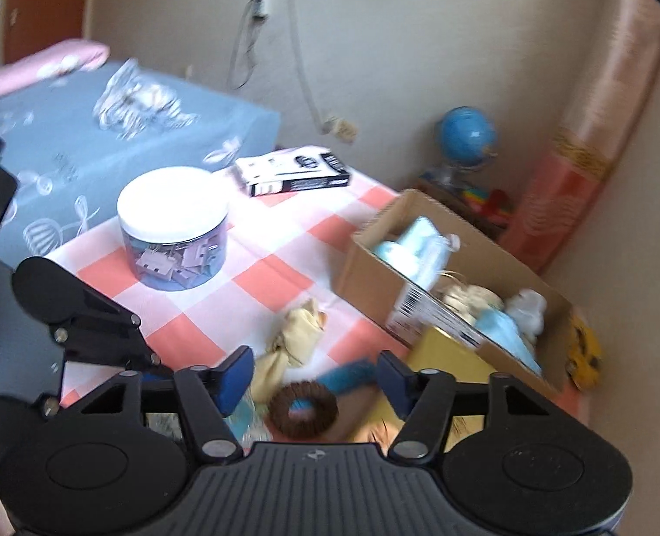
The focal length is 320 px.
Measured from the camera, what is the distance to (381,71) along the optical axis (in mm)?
1104

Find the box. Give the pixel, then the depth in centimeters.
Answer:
(371, 264), 25.8 centimeters

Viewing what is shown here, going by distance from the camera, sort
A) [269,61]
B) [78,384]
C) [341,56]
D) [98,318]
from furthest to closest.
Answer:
[269,61]
[341,56]
[78,384]
[98,318]

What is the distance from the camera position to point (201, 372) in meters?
0.10

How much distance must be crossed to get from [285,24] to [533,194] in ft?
4.10

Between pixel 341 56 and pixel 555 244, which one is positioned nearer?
pixel 555 244

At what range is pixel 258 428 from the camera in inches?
7.34

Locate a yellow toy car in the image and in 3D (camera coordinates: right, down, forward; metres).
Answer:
(584, 351), at (0.312, 0.097, 0.297)

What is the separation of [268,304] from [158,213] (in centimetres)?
12.2

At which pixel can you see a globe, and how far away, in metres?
(465, 133), 0.888 metres

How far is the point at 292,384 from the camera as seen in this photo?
0.699ft

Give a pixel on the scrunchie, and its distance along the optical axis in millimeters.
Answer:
(303, 409), 205 millimeters

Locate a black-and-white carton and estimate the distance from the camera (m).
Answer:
(292, 172), 0.416 m

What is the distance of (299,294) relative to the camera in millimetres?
296

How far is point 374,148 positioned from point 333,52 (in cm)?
46.2

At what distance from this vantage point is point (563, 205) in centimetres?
64.4

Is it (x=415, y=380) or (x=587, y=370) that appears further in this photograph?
(x=587, y=370)

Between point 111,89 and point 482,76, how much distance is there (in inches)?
47.92

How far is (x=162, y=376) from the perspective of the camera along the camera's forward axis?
0.17m

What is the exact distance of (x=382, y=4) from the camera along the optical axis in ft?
3.08

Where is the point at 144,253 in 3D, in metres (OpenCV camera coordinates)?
(-0.150, -0.013, 0.234)

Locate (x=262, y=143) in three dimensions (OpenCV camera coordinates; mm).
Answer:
(-189, -356, 870)
